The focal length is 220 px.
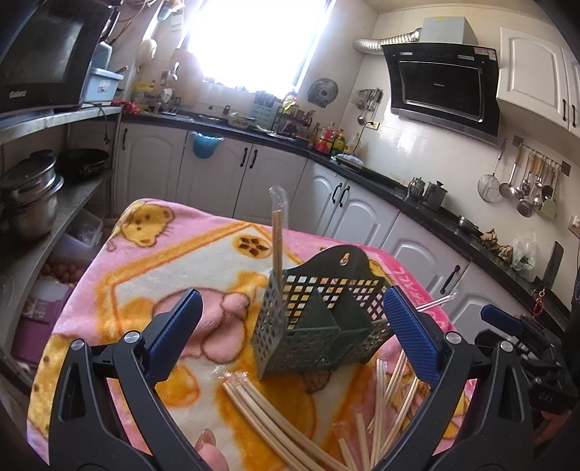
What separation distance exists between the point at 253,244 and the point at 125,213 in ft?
1.021

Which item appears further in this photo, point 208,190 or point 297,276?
point 208,190

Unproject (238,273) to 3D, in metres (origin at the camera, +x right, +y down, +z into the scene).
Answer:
(-0.092, 0.078, 0.394)

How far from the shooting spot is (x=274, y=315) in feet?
0.687

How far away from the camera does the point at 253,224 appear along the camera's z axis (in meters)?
0.592

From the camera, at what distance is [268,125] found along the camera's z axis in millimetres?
1777

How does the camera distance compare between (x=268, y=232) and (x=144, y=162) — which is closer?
(x=268, y=232)

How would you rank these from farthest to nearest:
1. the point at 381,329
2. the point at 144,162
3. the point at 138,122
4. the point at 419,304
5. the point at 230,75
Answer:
the point at 230,75
the point at 144,162
the point at 138,122
the point at 419,304
the point at 381,329

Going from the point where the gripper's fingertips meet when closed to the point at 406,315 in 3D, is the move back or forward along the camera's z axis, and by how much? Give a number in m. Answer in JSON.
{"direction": "back", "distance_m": 0.046}

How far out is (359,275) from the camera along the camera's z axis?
28.1 cm

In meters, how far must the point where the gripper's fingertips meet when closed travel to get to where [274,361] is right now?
0.134

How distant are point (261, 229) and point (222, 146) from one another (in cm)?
86.8

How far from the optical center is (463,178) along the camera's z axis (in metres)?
1.039

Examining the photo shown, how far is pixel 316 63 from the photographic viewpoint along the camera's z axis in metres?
1.628

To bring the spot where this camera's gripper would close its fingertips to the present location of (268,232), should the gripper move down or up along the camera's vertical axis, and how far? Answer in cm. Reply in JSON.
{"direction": "up", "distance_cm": 3.0}

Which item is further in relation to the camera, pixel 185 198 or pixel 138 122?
pixel 185 198

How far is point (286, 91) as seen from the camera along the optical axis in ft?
5.674

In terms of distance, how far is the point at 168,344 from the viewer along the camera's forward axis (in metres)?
0.069

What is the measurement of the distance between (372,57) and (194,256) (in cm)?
240.3

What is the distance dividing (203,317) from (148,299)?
8.9cm

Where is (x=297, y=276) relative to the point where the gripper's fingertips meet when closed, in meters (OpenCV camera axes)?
(0.010, 0.016, 0.119)

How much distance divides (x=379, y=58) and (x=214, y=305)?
2.407 m

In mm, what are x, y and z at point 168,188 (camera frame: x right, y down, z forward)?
(-739, -258, 1202)

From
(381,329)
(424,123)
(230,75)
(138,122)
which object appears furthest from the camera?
(230,75)

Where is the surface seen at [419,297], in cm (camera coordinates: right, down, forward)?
(36.0, 18.4, 52.2)

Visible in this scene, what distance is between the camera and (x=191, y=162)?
1.186 meters

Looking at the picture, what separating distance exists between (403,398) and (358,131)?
2002mm
